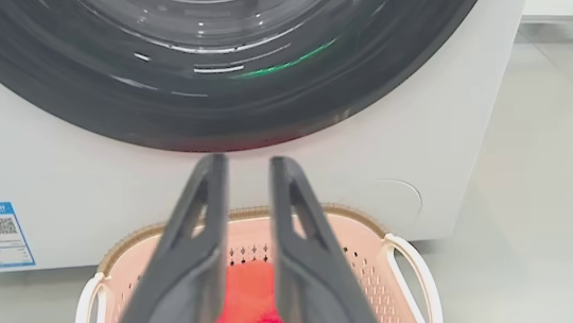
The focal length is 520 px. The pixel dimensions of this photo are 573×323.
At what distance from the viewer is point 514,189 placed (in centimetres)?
77.4

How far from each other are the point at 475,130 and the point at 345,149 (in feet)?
0.440

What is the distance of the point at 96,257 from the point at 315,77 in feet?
1.095

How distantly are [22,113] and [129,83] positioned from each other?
11.4cm

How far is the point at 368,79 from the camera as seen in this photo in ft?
1.408

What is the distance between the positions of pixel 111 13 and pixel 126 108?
82 millimetres

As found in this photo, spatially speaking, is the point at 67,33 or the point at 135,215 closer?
the point at 67,33

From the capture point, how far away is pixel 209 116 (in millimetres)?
434

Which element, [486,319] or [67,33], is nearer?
[67,33]

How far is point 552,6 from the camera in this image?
109.2cm

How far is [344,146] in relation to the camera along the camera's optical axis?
0.526 meters

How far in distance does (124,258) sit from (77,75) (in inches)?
6.81

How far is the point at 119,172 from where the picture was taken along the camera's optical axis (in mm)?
509

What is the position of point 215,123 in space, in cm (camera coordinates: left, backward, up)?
(6.0, -44.0, 3.1)

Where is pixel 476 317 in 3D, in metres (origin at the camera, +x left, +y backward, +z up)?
(-0.206, -0.606, -0.167)

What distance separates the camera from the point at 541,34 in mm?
1156

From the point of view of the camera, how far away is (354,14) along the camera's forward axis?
1.338 feet

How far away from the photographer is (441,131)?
53.2 centimetres

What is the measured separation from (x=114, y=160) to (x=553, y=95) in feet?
2.682

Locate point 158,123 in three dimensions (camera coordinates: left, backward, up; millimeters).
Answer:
(108, -433, 30)
